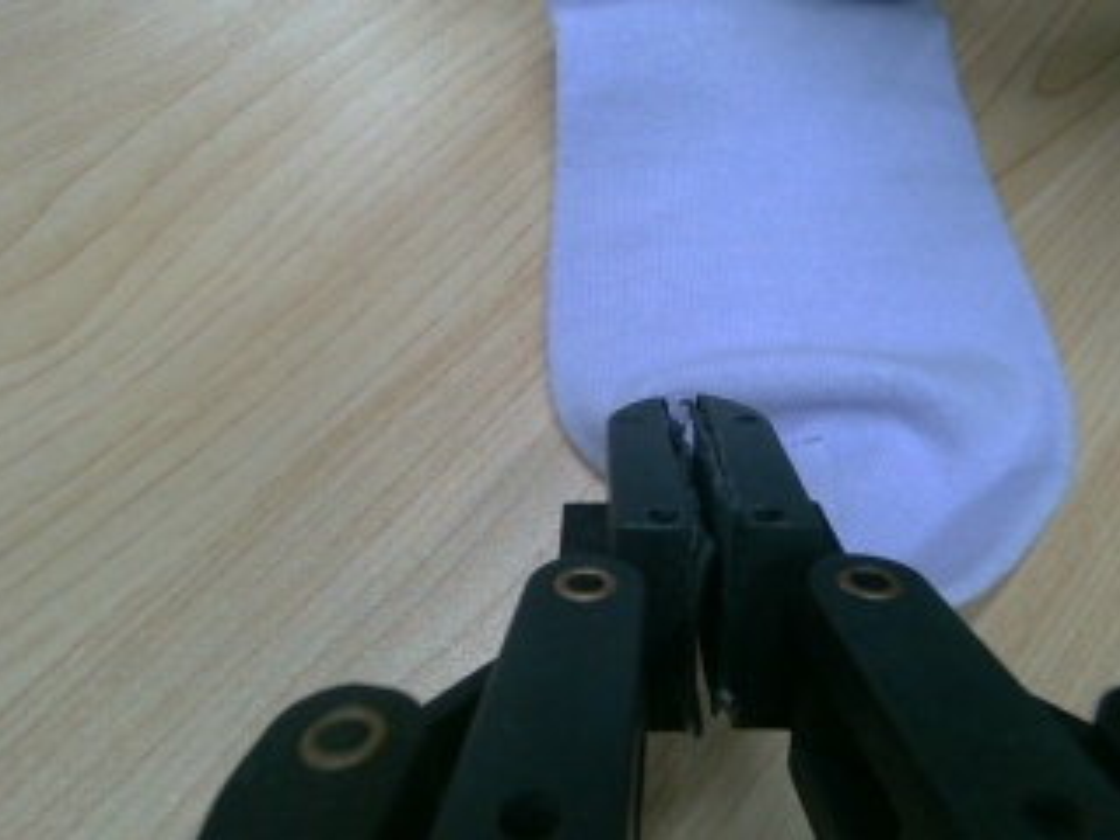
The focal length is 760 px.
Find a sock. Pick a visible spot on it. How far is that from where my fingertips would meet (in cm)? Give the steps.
Where the fingertips would meet: pixel (667, 470), depth ≈ 11.4 cm
Sock: pixel (789, 278), depth ≈ 13.2 cm
Ahead = object depth - fingertip depth = 13.2 - 11.4 = 1.8 cm
Right of the fingertips ≈ 2.3 cm
Down from the fingertips ≈ -3.2 cm
Straight-line distance = √(ahead² + right² + down²) = √(1.8² + 2.3² + (-3.2)²) = 4.3 cm
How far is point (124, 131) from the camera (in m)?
0.149
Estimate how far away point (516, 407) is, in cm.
12.2
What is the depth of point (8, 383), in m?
0.122
